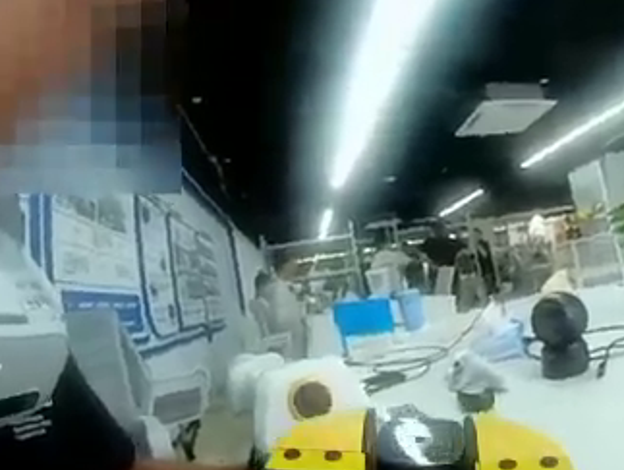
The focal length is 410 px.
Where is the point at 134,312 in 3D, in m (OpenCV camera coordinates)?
(-1.195, 0.495, 2.469)

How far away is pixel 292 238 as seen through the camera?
20.065 ft

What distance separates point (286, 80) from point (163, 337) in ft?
7.239

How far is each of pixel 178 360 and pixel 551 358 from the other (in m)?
3.015

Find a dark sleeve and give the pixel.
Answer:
(87,436)

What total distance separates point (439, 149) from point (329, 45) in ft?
8.182

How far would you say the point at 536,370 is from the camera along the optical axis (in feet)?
1.959

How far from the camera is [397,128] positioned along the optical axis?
167.29 inches

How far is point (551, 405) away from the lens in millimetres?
430

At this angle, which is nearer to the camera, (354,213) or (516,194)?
(516,194)

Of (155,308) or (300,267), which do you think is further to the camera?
(300,267)

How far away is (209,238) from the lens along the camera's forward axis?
473.2cm

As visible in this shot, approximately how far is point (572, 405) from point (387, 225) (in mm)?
5266

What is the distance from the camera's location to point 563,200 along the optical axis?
4.610m

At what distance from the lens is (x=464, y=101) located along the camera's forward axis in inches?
144.69

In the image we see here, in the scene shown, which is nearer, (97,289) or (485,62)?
(97,289)

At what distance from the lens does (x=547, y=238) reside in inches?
175.90

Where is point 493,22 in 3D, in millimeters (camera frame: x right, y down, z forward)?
(1252, -1592, 2493)

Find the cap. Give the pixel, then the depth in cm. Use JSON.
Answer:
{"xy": [420, 453], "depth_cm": 8.6}
